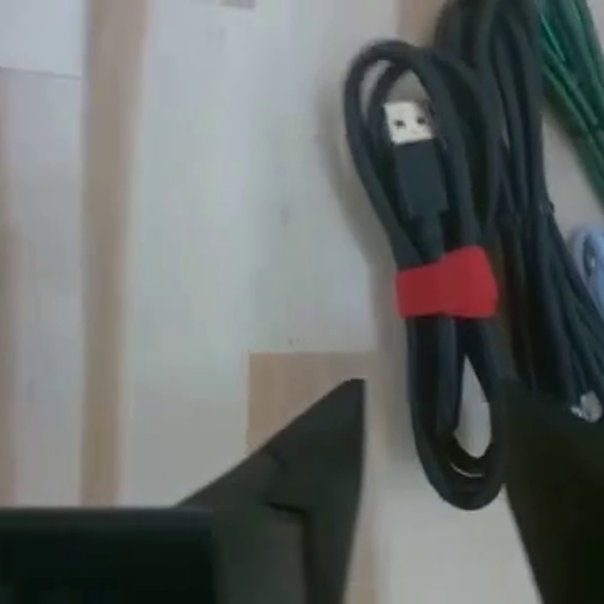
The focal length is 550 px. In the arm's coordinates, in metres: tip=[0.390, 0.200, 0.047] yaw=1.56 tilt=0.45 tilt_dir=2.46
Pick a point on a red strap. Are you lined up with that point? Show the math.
Red strap: pixel (450, 286)
Where the gripper would land: (359, 362)
Gap right in the image ≈ 0.020 m
Gap up in the image ≈ 0.022 m
Image right, in the arm's axes = (cos(yaw), sin(yaw)) = (cos(1.56), sin(1.56)) = (0.011, 1.000)
Image up, in the arm's axes = (-sin(yaw), cos(yaw)) = (-1.000, 0.011)
Move = gap right × image right + gap up × image up = 0.020 × (0.011, 1.000) + 0.022 × (-1.000, 0.011) = (-0.022, 0.020) m
Goal = tip + move = (0.390, 0.200) + (-0.022, 0.020) = (0.368, 0.220) m
Distance to move = √((-0.022)² + 0.020²) = 0.030 m
Lined up (within 0.02 m)? 0.030 ≥ 0.02, so no
